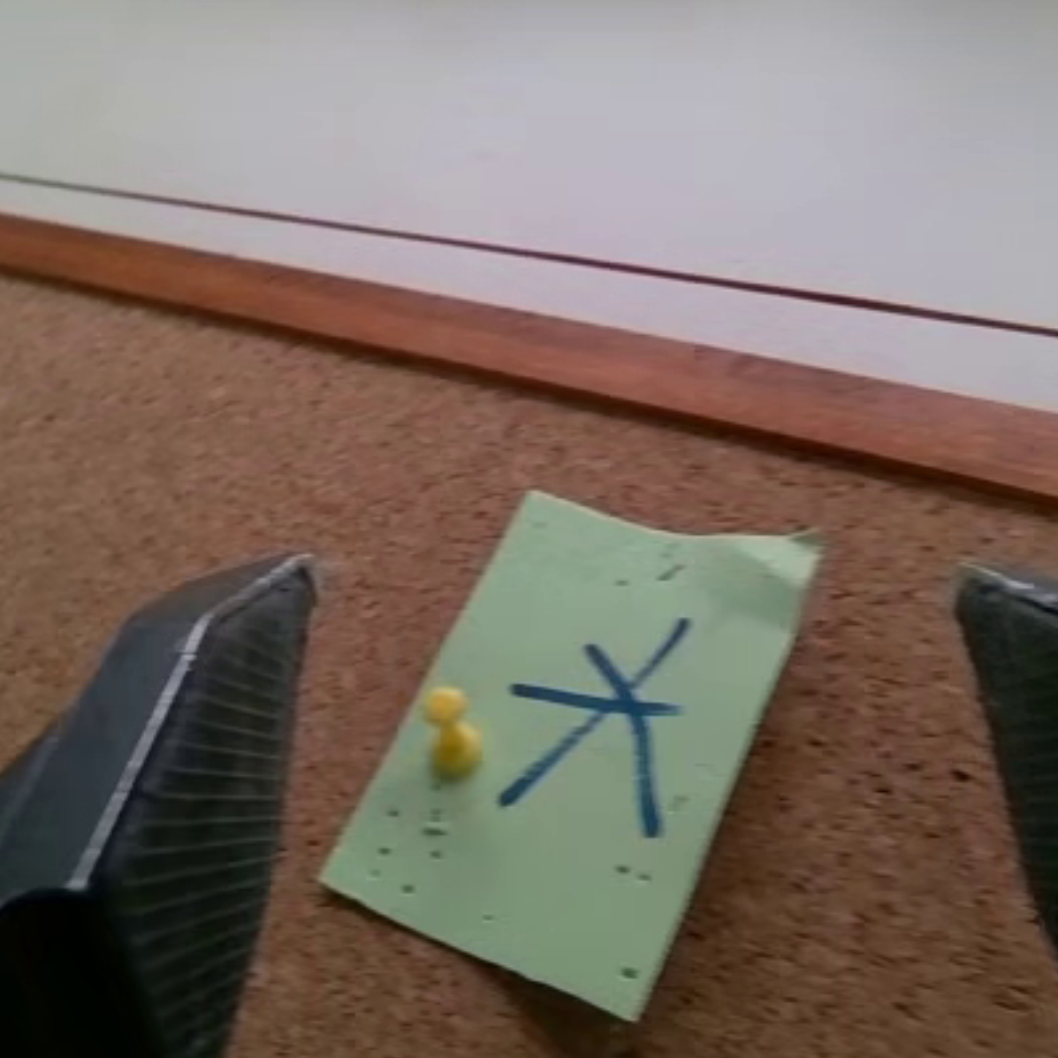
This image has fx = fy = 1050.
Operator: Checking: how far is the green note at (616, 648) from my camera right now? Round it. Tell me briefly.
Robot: Seen from the camera, the green note at (616, 648) lies at a depth of 16 cm.
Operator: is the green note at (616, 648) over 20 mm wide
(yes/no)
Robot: Yes
